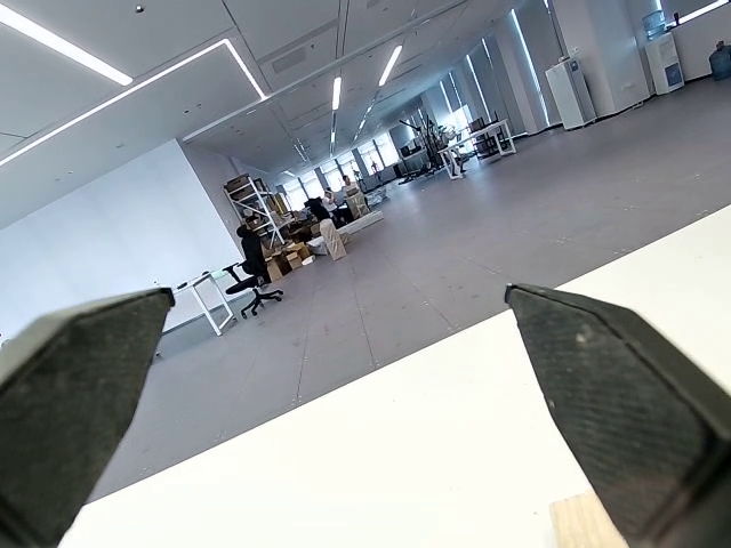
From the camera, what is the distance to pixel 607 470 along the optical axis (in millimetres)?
64

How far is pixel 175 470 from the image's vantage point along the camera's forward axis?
46.5cm

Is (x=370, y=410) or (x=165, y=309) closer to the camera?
(x=165, y=309)

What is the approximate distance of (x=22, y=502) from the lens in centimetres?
5.0

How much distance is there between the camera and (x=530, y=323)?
84 mm

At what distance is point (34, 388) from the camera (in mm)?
53

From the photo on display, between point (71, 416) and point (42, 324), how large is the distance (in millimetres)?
17

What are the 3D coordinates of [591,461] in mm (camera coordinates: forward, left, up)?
(68, -45, -34)

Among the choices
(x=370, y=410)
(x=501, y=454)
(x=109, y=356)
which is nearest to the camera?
(x=109, y=356)

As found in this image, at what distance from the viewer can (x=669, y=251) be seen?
0.432 meters

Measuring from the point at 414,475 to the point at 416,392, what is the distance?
0.369ft

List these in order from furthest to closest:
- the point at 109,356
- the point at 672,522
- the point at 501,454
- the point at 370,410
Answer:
the point at 370,410, the point at 501,454, the point at 109,356, the point at 672,522

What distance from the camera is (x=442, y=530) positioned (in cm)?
23.8

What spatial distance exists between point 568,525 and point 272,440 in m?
0.333

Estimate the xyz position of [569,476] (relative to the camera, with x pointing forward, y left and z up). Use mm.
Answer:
(233, -138, -126)

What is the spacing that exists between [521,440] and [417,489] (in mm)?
93

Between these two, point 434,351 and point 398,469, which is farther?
point 434,351

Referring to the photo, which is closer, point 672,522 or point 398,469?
point 672,522

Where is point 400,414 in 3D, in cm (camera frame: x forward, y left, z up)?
(37.4, -3.9, -13.6)

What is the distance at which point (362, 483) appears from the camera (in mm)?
310

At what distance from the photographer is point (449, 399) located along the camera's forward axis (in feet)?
1.192

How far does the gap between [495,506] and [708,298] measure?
29.7 centimetres
